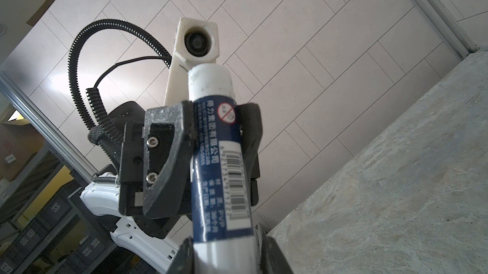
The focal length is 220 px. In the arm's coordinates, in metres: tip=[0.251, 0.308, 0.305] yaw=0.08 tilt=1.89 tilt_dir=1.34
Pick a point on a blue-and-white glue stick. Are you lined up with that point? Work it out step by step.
Blue-and-white glue stick: at (220, 177)
Going straight down, the gripper lands at: (226, 251)
Gap right in the image: about 0.018 m (measured in the arm's xy plane; from this camera angle, the point appears left of the landing spot)
Gap up in the image: about -0.002 m
Image right, in the arm's axes = (cos(yaw), sin(yaw)) = (cos(0.08), sin(0.08)) = (0.997, 0.080)
Image up, in the arm's axes = (-sin(yaw), cos(yaw)) = (-0.080, 0.997)
Move = gap right * image right + gap up * image up = 0.018 * (0.997, 0.080) + (-0.002) * (-0.080, 0.997) = (0.018, -0.001) m
Goal = tip + move = (0.251, 0.308) + (0.018, -0.001) = (0.269, 0.307) m
Length of the move = sqrt(0.018^2 + (-0.001)^2) = 0.018 m
Lined up (within 0.02 m)? 0.018 < 0.02, so yes
